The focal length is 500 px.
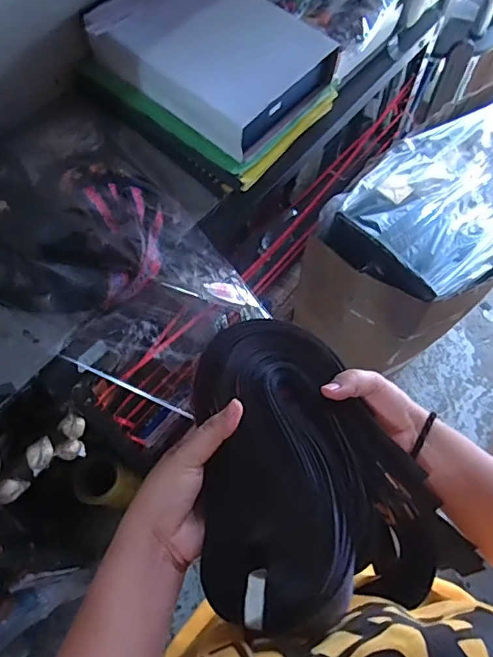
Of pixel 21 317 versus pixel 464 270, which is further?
pixel 464 270

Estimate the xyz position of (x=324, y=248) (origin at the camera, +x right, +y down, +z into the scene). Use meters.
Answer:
(0.140, -0.145, 0.906)

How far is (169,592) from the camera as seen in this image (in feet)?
1.147

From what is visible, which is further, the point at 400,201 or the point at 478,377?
the point at 478,377

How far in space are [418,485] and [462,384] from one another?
1102mm

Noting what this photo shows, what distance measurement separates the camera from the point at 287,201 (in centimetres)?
109.2

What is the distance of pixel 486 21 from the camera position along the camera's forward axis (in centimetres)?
120.6

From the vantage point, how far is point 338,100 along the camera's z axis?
0.791 metres

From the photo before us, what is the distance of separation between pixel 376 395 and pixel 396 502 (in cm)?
8.9

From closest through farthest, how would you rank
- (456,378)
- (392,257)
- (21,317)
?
(21,317) < (392,257) < (456,378)

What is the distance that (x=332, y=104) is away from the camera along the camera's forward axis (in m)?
0.774

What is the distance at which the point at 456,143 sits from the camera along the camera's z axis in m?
0.976

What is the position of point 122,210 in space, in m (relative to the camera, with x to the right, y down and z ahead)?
(-0.153, -0.146, 0.621)

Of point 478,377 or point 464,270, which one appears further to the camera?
point 478,377

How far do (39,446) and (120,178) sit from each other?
0.357 metres

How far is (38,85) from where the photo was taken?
711 mm

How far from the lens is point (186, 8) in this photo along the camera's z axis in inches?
28.74

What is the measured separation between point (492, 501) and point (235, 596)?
211 millimetres

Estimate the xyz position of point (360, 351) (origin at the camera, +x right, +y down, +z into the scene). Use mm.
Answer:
(242, 48, 1069)

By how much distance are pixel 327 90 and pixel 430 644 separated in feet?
2.355

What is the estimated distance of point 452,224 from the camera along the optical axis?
2.856ft

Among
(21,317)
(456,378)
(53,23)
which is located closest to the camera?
(21,317)

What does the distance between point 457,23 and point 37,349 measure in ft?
4.110
